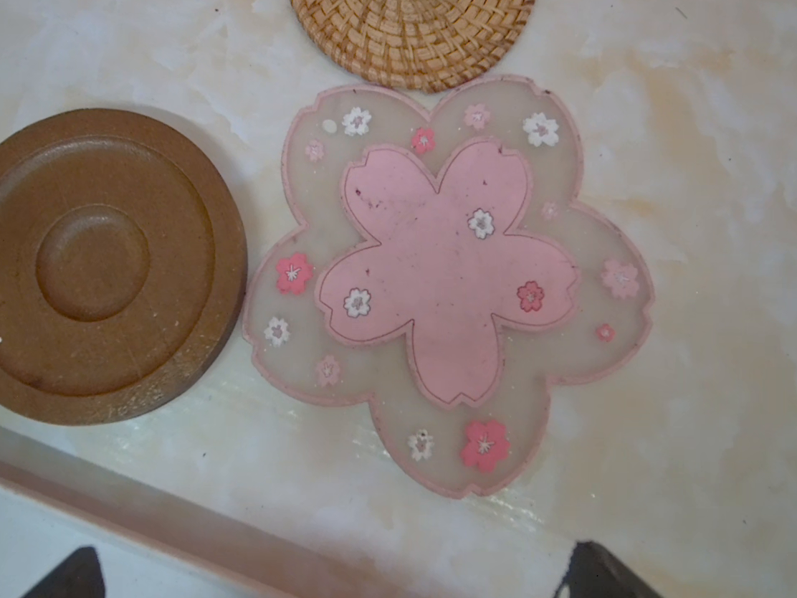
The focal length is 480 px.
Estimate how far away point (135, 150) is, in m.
0.182
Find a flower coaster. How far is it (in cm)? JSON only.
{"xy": [451, 291], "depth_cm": 18.5}
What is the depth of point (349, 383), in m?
0.179
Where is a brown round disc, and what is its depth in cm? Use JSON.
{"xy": [92, 247], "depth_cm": 18.1}
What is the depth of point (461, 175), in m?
0.193
